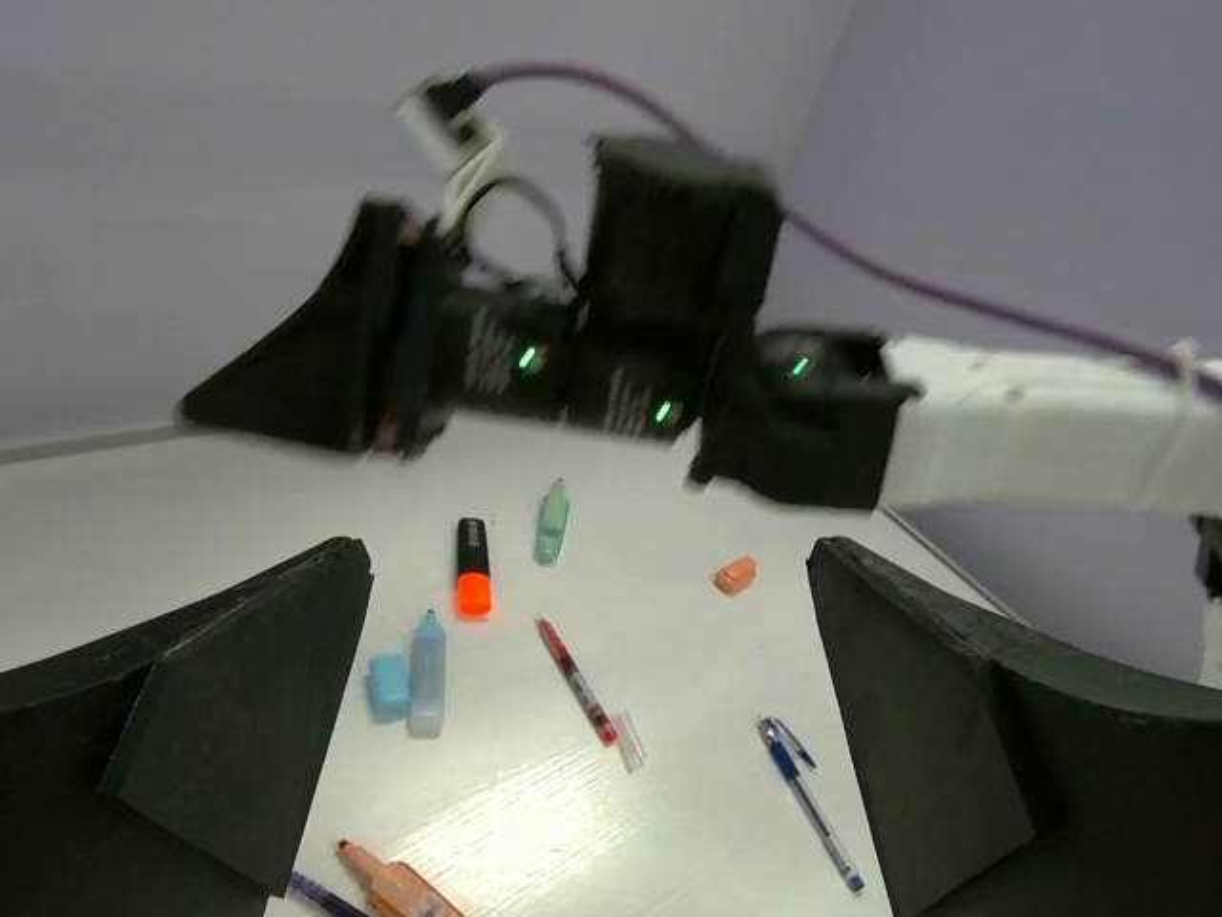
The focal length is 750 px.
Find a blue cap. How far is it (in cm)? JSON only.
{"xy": [388, 669], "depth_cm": 51.7}
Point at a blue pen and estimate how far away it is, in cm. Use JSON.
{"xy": [774, 734], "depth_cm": 58.3}
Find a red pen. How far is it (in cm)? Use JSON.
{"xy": [592, 707], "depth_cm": 55.3}
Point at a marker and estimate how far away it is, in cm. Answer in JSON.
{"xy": [472, 583], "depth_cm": 59.9}
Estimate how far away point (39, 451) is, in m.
0.613
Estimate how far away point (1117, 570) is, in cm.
76.2
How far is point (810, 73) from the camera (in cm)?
89.2
